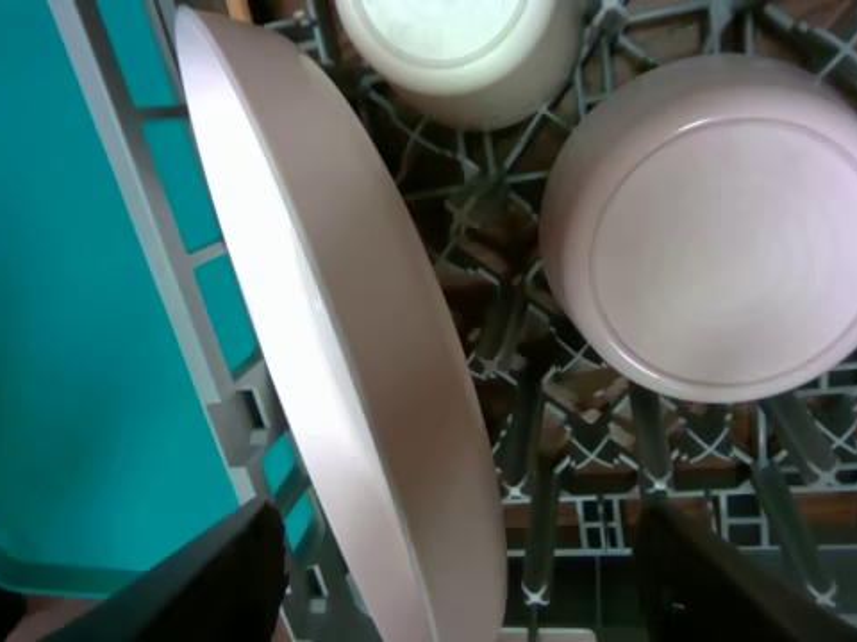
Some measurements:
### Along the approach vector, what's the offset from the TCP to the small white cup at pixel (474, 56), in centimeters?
Around 9.0 centimeters.

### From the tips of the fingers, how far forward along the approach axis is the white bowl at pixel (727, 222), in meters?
Around 0.092 meters.

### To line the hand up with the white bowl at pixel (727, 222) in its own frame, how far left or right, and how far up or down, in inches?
3.0 inches to the right / 1.1 inches up.

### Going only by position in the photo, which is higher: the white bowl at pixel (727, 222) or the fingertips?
The white bowl at pixel (727, 222).

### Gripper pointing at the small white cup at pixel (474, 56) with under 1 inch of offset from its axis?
Nope.

